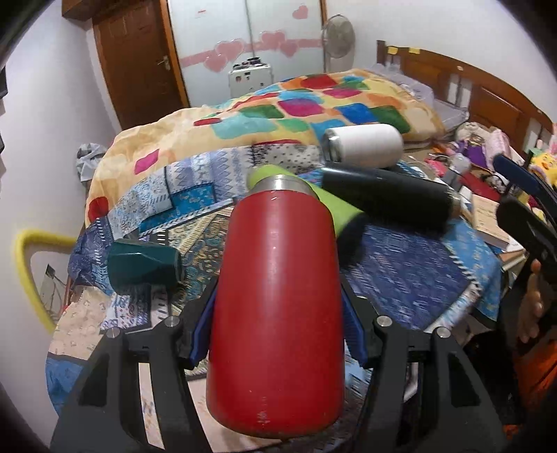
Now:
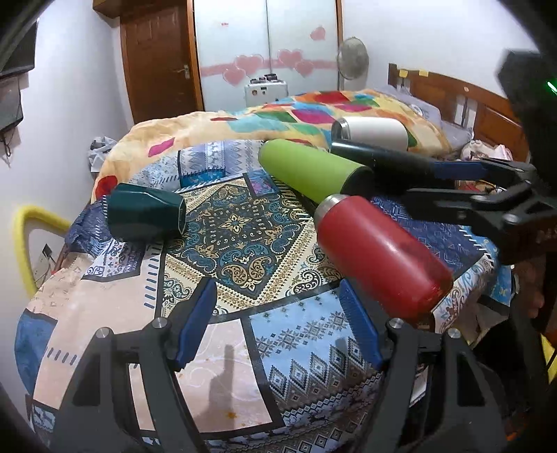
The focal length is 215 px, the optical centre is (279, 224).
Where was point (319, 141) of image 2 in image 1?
[309, 139]
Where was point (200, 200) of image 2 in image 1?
[194, 237]
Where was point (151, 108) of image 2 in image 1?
[133, 103]
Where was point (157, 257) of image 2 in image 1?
[164, 309]
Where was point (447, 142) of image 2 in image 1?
[441, 124]
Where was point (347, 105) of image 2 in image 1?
[336, 89]
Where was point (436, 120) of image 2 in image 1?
[429, 100]
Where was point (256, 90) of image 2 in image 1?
[239, 76]
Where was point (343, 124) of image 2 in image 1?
[333, 138]
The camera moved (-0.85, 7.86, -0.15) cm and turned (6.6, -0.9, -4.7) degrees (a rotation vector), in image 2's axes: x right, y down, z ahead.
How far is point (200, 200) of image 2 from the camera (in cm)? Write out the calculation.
Match in image 1: (194, 237)
Lens distortion: small
With the camera's turn undone = (194, 237) rotated by (-6.6, 0.9, 4.7) degrees = (195, 255)
Shift in y = 255 − 200 = 55 px
Pixels from centre = 255 − 224 = 31 px
Depth = (focal length × move down − pixels from centre × move ahead) / shift = (215 × 7.86 − 31 × (-0.15)) / 55 = (1689.9 − (-4.65)) / 55 = 1694.55 / 55 = 30.8 cm
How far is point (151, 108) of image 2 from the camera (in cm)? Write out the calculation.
Match in image 1: (133, 103)
Lens distortion: too large to triangulate
Depth ≈ 197.5 cm
